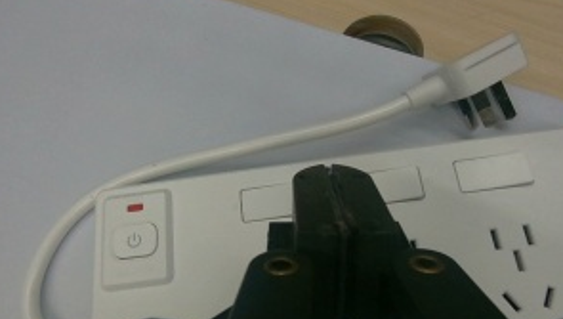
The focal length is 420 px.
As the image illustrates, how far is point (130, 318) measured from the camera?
0.157 m

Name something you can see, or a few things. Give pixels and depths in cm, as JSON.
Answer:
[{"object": "round brown grommet", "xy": [384, 31], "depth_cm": 25.2}, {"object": "plug", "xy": [478, 81], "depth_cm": 17.3}]

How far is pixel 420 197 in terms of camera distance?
0.163 metres

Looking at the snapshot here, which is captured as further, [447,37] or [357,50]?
[447,37]

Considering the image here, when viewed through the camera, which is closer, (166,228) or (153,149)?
(166,228)

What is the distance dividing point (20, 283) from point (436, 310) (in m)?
0.197

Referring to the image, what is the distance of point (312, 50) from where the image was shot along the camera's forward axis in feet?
0.736

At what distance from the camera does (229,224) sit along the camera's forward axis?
16.6 cm

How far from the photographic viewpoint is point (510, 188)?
0.161m

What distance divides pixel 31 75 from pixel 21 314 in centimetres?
12.8

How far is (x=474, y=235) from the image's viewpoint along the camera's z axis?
15.6 centimetres

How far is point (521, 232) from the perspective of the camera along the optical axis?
0.155m

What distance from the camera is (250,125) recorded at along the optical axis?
21.1 centimetres

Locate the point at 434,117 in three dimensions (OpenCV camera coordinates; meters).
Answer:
(0.076, -0.021, 0.204)

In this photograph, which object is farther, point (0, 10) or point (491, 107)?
point (0, 10)

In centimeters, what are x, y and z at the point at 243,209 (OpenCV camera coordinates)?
(-1.5, 2.0, 16.8)

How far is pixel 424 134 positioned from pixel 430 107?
0.59 inches
